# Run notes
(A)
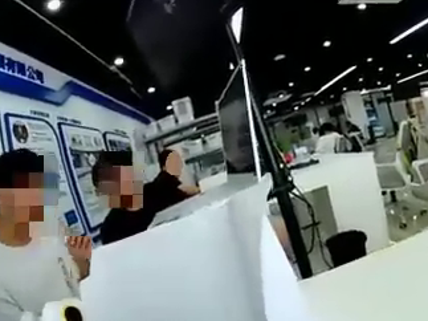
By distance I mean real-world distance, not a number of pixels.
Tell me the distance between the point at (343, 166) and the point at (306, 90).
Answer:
Around 3.56 m, point to point.
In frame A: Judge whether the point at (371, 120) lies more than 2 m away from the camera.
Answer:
yes
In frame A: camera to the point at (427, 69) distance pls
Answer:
Roughly 4.43 m.
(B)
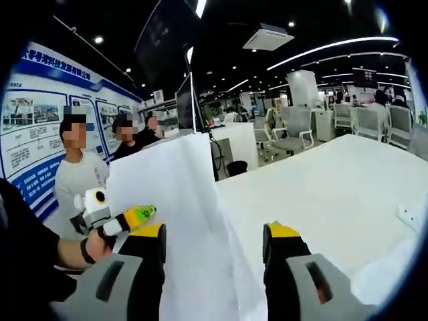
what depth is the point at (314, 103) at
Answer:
I'd estimate 4.70 m.
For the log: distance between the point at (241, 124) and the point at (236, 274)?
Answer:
That's roughly 2.00 m.
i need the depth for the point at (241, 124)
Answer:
Maybe 1.98 m.
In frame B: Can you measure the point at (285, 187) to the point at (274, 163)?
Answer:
I get 0.16 m.
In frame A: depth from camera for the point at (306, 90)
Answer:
I'd say 4.89 m.
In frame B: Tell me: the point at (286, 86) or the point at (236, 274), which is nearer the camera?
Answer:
That would be the point at (236, 274).
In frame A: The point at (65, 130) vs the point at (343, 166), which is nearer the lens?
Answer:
The nearer one is the point at (343, 166).
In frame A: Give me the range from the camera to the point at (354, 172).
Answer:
1.70 m, roughly.
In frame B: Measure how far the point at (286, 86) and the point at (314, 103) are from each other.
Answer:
It's about 1.61 m.
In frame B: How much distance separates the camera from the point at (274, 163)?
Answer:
Depth: 0.47 m.
